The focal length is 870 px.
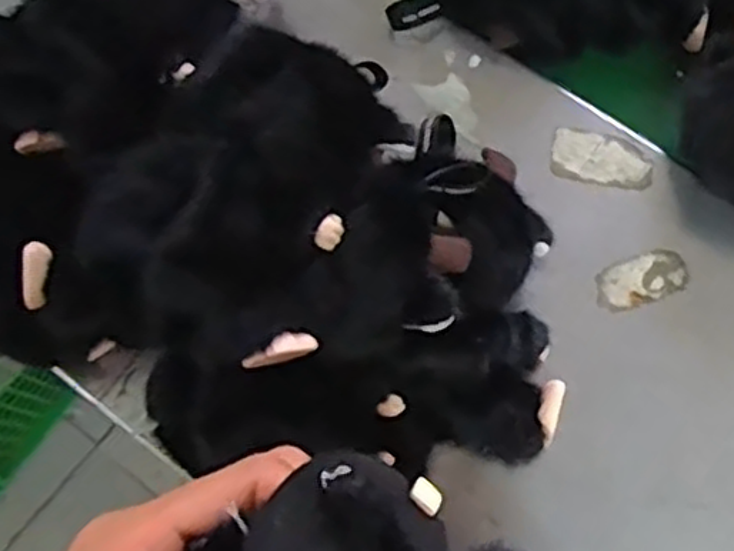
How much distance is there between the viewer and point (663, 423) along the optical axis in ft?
1.20

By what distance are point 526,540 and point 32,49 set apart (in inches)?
11.16

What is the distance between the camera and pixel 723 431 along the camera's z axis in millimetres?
361

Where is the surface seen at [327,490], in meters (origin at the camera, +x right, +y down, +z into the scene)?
(-0.009, 0.055, 0.242)

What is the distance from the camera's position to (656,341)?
374 millimetres

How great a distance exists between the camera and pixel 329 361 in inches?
13.04

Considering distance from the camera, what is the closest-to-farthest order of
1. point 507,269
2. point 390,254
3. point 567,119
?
point 390,254
point 507,269
point 567,119

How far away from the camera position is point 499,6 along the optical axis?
41.4 centimetres

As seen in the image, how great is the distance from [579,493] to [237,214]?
17.6 centimetres

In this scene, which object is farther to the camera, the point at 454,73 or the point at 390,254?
the point at 454,73

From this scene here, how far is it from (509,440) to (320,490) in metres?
0.12

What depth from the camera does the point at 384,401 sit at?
1.111ft

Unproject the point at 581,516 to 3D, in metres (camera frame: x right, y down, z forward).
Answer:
(0.088, 0.096, 0.356)

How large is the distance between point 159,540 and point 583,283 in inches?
8.01

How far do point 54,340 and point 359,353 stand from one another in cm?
12.2

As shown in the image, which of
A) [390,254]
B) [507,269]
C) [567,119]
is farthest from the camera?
[567,119]

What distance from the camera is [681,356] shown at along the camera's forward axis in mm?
372

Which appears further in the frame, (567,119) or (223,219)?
(567,119)

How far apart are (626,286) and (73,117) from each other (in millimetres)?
245

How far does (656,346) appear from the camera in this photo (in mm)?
374

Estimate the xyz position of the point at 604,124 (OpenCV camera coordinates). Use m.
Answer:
(0.115, -0.073, 0.406)

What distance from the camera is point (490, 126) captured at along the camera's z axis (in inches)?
16.17
